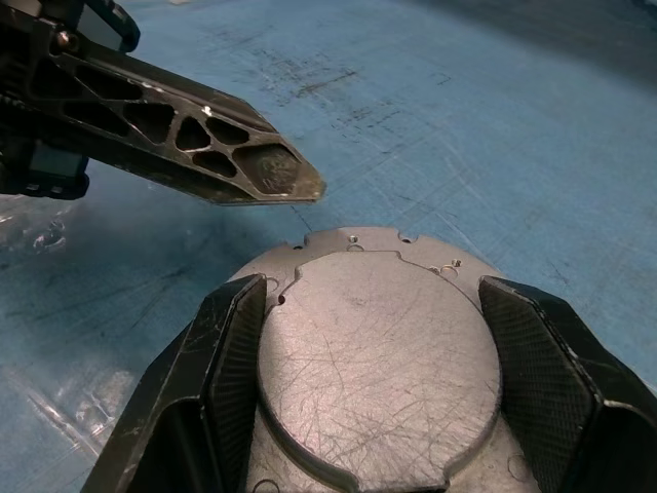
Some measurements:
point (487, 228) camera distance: 7.3 inches
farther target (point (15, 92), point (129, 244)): point (129, 244)
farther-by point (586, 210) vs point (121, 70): 4.1 inches
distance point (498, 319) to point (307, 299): 1.8 inches
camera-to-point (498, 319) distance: 3.6 inches
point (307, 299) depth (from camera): 3.9 inches
